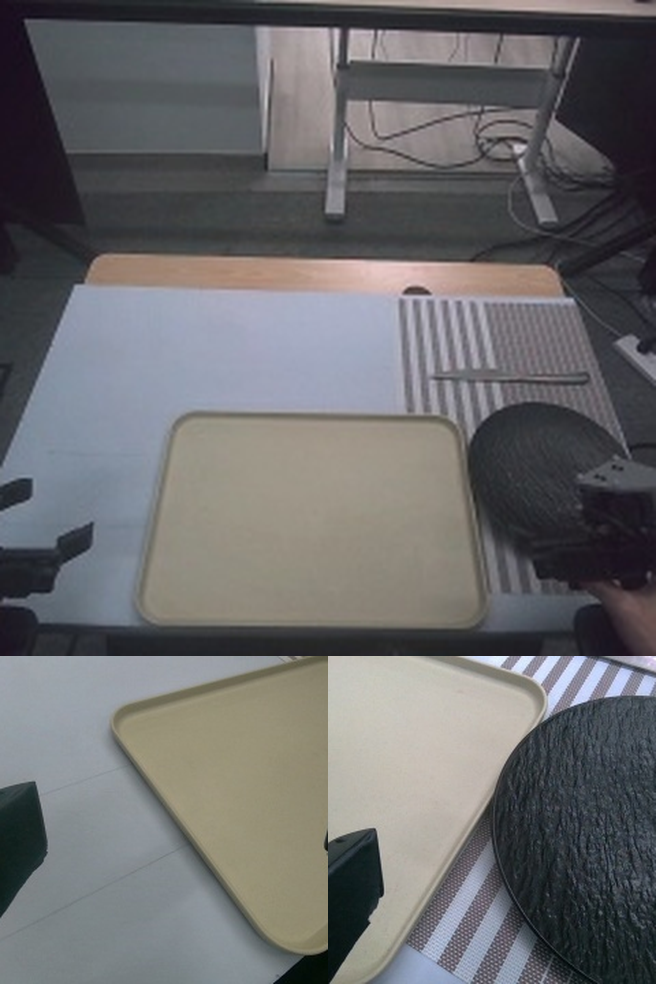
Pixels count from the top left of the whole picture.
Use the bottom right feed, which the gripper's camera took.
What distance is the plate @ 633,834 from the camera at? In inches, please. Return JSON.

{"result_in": 7.4}

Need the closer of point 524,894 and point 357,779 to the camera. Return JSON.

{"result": "point 524,894"}

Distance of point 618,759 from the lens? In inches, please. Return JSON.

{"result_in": 8.3}

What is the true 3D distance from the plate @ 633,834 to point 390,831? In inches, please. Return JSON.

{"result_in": 6.5}

